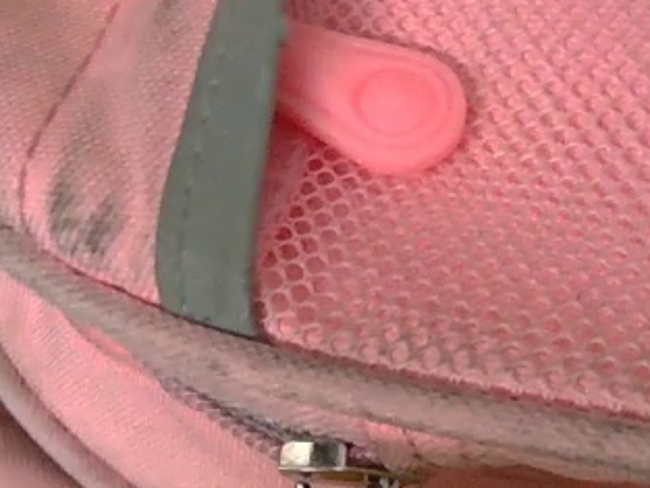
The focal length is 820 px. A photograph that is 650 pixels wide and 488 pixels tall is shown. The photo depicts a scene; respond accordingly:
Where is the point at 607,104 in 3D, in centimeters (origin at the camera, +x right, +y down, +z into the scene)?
(2.9, -1.4, 8.3)

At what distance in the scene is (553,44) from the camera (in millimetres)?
86

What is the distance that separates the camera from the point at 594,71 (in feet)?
0.28

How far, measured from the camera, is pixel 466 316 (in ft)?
0.27

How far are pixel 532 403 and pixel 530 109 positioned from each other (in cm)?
3.1

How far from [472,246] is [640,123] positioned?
0.02 metres

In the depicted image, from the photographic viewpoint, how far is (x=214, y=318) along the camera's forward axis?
0.267 ft

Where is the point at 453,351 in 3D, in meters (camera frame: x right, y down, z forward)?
(0.013, 0.011, 0.080)

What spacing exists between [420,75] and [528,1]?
0.01m

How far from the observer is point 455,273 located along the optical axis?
3.28 inches

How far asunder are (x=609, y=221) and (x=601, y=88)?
14 millimetres

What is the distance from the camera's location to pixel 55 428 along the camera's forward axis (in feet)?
0.39

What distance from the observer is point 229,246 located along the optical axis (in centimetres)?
8.1

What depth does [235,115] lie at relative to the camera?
7.9 cm

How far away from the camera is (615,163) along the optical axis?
82 mm

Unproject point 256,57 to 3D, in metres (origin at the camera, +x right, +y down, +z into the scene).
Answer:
(-0.007, -0.018, 0.080)
